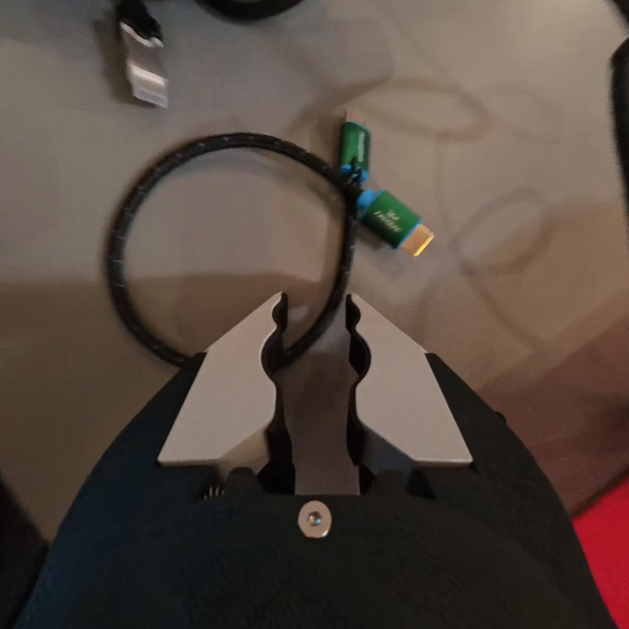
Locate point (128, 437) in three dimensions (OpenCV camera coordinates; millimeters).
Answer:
(-44, 30, 68)

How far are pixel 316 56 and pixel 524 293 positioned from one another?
0.19m

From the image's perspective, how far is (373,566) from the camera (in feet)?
0.14

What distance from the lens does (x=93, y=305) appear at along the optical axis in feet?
0.50

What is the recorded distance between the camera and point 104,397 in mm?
148

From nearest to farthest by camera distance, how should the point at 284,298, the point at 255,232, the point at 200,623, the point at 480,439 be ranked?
the point at 200,623 < the point at 480,439 < the point at 284,298 < the point at 255,232

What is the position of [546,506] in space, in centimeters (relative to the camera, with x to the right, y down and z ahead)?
(4.5, 3.7, 5.4)

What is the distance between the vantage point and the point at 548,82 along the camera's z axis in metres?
0.18

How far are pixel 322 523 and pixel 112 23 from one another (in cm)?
27.2

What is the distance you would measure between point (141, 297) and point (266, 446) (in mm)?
124

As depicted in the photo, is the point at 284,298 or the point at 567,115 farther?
the point at 567,115

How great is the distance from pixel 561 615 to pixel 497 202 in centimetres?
18.7

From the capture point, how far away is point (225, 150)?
6.61 inches

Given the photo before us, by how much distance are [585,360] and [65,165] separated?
31.2 centimetres

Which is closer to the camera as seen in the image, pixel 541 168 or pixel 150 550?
pixel 150 550

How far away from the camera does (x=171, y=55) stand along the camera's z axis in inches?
6.84

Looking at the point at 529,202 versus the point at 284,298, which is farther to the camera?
the point at 529,202

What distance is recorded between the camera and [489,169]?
0.17 metres

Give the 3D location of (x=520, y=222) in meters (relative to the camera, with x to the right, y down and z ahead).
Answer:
(0.123, -0.055, 0.170)

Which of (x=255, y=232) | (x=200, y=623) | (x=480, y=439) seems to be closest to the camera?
(x=200, y=623)

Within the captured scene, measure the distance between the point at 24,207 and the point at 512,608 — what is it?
0.794 ft

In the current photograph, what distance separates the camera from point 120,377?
149 millimetres

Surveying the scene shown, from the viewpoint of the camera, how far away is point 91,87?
0.553 ft
